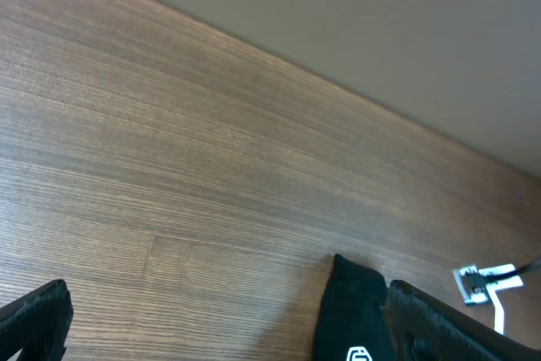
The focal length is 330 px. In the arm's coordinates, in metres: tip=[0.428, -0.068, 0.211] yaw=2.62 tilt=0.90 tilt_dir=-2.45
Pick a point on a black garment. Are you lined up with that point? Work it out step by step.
Black garment: pixel (349, 327)
Where the gripper would land, going straight down: (126, 300)
Gap right in the image ~ 0.248 m
Gap up in the image ~ -0.025 m
Image right, in the arm's axes = (cos(yaw), sin(yaw)) = (cos(2.62), sin(2.62)) = (-0.867, 0.498)
Image up, in the arm's axes = (-sin(yaw), cos(yaw)) = (-0.498, -0.867)
Move = gap right * image right + gap up * image up = 0.248 * (-0.867, 0.498) + (-0.025) * (-0.498, -0.867) = (-0.203, 0.145) m
New position = tip + move = (0.428, -0.068) + (-0.203, 0.145) = (0.225, 0.077) m
Distance to move = sqrt((-0.203)**2 + 0.145**2) = 0.249 m
Lined up (within 0.02 m)? 0.249 >= 0.02, so no
